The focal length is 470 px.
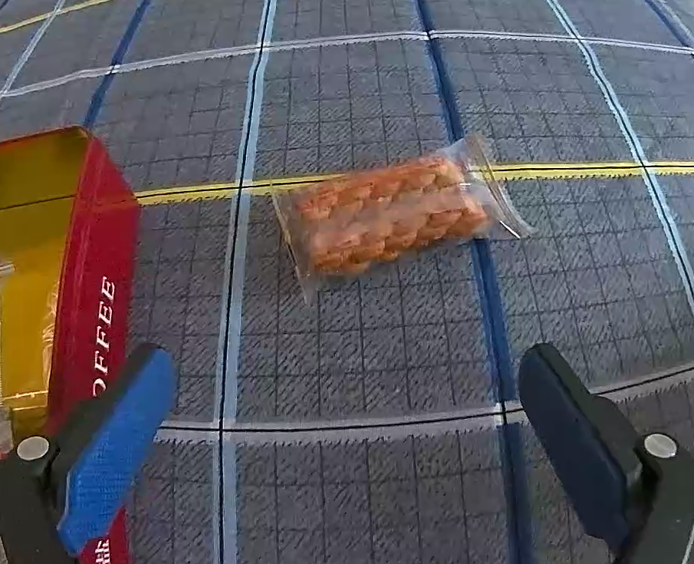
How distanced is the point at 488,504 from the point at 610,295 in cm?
9.9

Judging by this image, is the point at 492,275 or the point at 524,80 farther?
the point at 524,80

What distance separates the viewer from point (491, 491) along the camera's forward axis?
5.87 inches

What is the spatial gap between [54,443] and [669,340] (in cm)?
21.2

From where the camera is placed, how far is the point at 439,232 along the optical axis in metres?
0.180

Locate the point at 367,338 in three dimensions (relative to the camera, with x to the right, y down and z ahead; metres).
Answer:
(0.008, 0.021, 0.176)

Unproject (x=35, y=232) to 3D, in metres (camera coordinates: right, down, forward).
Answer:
(-0.158, -0.020, 0.201)

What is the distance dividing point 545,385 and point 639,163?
0.580ft

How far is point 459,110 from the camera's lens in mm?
223

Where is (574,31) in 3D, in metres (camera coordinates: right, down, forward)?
(0.153, -0.161, 0.254)

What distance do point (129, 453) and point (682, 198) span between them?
0.255m

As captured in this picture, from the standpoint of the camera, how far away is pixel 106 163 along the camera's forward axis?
17.1cm

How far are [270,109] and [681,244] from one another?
0.219 metres

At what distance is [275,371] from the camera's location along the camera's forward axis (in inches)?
6.76

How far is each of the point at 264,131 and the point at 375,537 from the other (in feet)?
0.614

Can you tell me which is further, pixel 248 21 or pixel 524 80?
pixel 248 21

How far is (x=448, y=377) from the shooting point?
168mm

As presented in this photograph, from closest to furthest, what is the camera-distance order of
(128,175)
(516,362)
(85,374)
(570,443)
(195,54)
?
(570,443) < (85,374) < (516,362) < (128,175) < (195,54)

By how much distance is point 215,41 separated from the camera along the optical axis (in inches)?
10.25

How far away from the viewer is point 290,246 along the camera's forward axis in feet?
0.594

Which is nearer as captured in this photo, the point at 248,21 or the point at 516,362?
the point at 516,362

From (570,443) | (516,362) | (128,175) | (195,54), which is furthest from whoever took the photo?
(195,54)

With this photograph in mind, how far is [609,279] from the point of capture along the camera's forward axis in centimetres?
18.1
